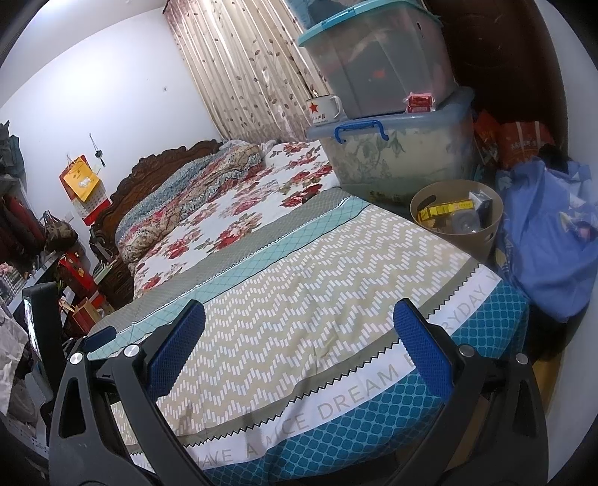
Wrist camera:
(1) Tell me how far into the scene the surface at <351, 402> sits, measured from the camera. (Unit: millimetres)
Solution: roughly 197 mm
(2) Tell me how far into the scene the surface at <268, 67> sits, measured from the camera. (Unit: millimetres)
Solution: roughly 1324 mm
(3) Tell me how far into the scene the surface at <273, 120> sits, measured from the camera. (Unit: millimetres)
Solution: roughly 1678 mm
(4) Tell me how far into the scene the surface at <349, 277> sits, measured from the camera. (Unit: millimetres)
Solution: roughly 355 mm
(5) Tell me how far into the scene the surface at <261, 352> sits, measured from the camera. (Unit: millimetres)
Solution: roughly 297 mm
(6) Tell me how far into the scene the surface at <218, 108> sits, measured from the camera. (Unit: millimetres)
Solution: roughly 2097 mm
(7) So how far away from us is the surface at <339, 118> in this picture in millimetres?
Solution: roughly 614 mm
(8) what's the real distance the surface at <351, 402> to the surface at <261, 352>
(Unit: millimetres)
Solution: roughly 148 mm
